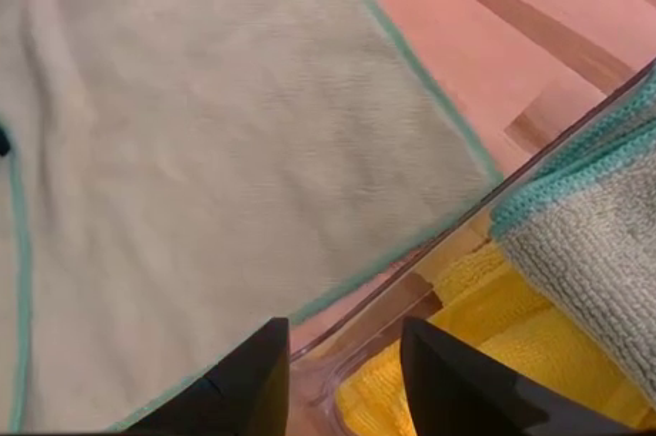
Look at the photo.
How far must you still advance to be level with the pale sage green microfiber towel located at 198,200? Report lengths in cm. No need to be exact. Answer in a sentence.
Only counting the approach direction, the pale sage green microfiber towel located at 198,200 is forward of the fingertip plane by 17 centimeters.
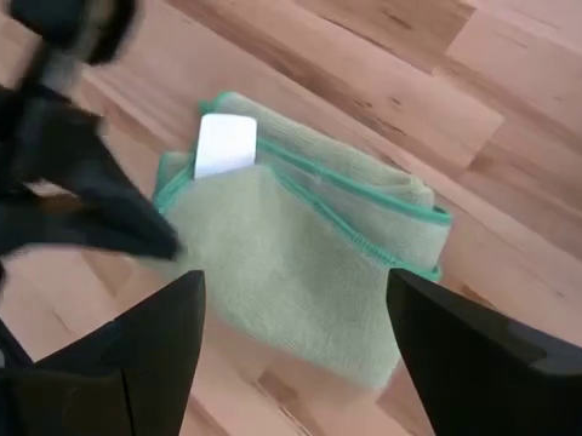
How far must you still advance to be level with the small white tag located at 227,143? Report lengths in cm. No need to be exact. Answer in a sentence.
Only counting the approach direction, the small white tag located at 227,143 is forward of the fingertip plane by 15 centimeters.
